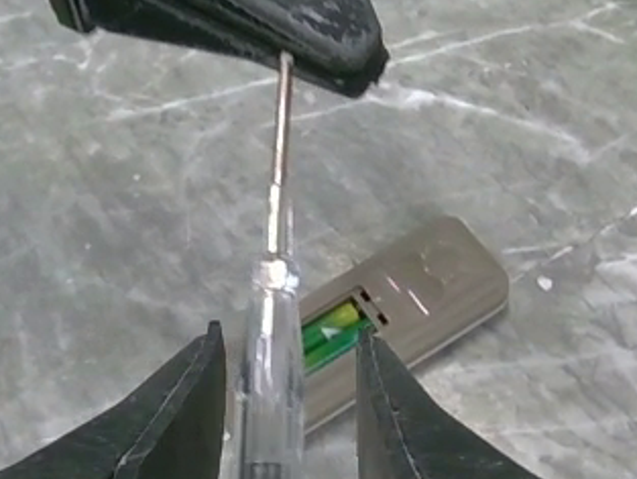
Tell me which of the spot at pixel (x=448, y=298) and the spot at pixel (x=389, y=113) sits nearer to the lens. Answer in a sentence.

Between the spot at pixel (x=448, y=298) and the spot at pixel (x=389, y=113), the one that comes first in depth is the spot at pixel (x=448, y=298).

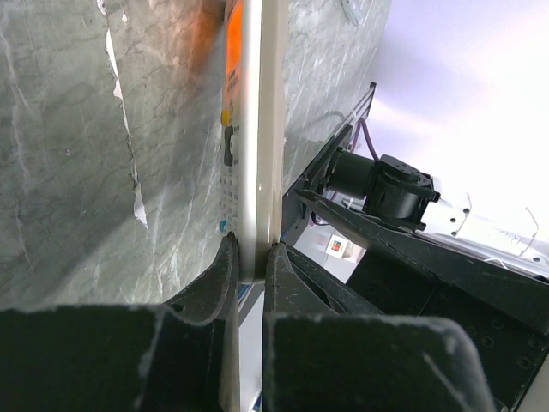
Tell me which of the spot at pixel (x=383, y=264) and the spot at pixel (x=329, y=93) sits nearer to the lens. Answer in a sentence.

Between the spot at pixel (x=383, y=264) and the spot at pixel (x=329, y=93), the one that comes first in depth is the spot at pixel (x=383, y=264).

